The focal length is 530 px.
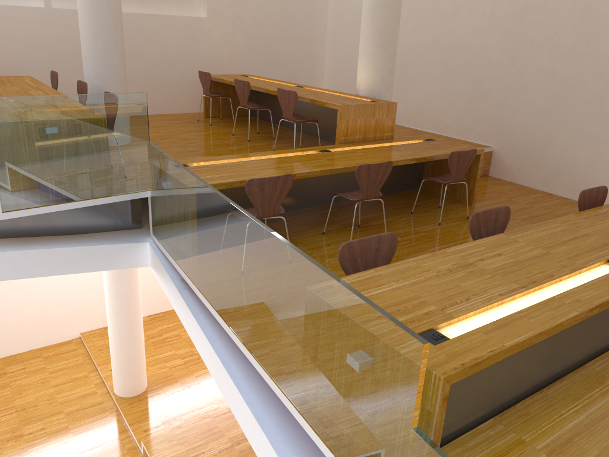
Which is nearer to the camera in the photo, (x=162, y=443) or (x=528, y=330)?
(x=528, y=330)

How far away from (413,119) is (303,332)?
607 centimetres

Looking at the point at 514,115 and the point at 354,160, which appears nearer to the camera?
the point at 354,160

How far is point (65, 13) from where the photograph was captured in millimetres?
6736

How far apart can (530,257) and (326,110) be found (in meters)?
4.20

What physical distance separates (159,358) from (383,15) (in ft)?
18.1

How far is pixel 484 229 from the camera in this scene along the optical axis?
125 inches

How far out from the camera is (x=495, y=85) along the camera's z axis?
6553 millimetres

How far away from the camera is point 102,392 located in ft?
23.1

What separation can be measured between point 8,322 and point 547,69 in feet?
25.7

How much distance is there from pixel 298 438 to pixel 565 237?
187cm

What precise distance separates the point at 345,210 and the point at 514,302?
2992 mm

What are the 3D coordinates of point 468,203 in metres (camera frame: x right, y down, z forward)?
(1.74, -0.26, 5.60)

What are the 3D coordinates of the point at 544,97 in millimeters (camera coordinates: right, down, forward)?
(2758, -1507, 6062)

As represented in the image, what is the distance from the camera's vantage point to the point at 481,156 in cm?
538

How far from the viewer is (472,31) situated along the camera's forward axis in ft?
22.0

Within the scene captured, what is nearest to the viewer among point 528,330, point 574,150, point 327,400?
point 528,330

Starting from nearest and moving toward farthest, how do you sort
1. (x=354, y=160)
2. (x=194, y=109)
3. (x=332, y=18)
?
(x=354, y=160) → (x=194, y=109) → (x=332, y=18)

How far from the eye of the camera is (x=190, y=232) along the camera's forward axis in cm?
348

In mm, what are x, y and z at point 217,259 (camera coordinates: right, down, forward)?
(-513, 180, 3103)

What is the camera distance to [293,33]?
870 cm

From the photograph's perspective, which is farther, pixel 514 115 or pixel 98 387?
pixel 98 387

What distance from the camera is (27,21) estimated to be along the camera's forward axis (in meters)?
6.53
